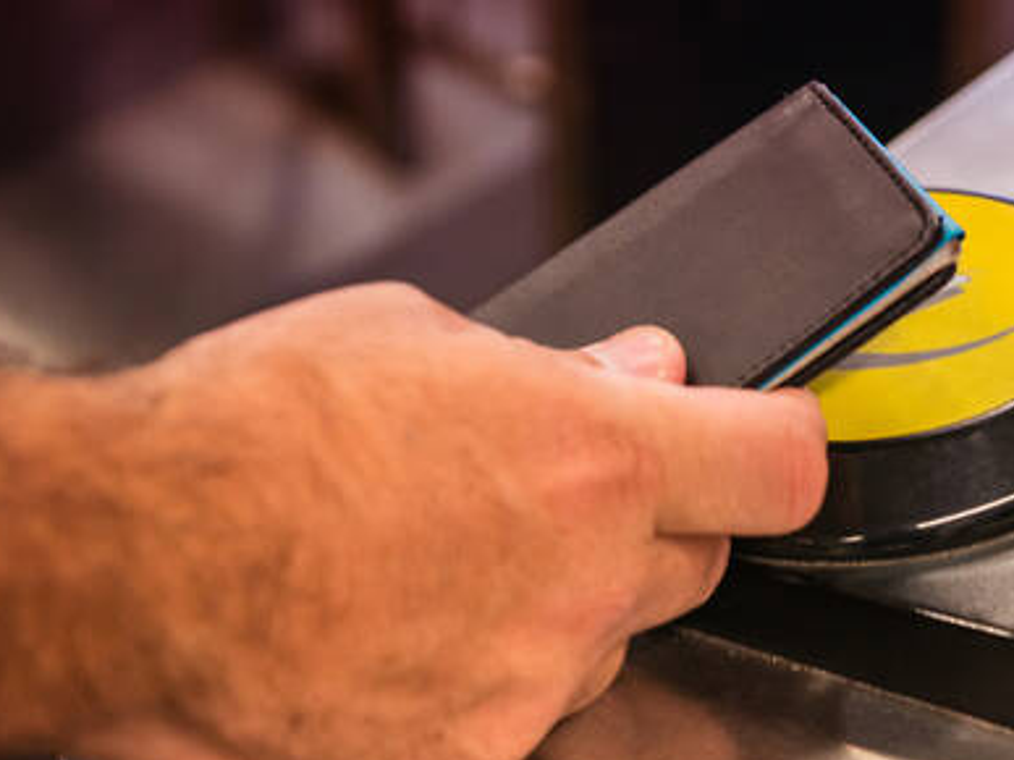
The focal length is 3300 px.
- distance from the point at <446, 711> to the black leather wallet @ <753, 252>?
- 4.6 inches
- distance from the point at <648, 336> to the circular reader pad @ <994, 391>?
- 2.9 inches
- distance from the point at <805, 706> to the point at <1, 635>?
- 6.4 inches
- Guess how far the circular reader pad @ <994, 391> is from the lens.
- 26.8 inches
- What's the camera depth reading for the point at <648, 336>?
- 26.3 inches
- From the camera, how far is the black leather wallet?
- 26.6 inches
- Is the separation between the point at <1, 635> and the camera under 10 inches?
- no
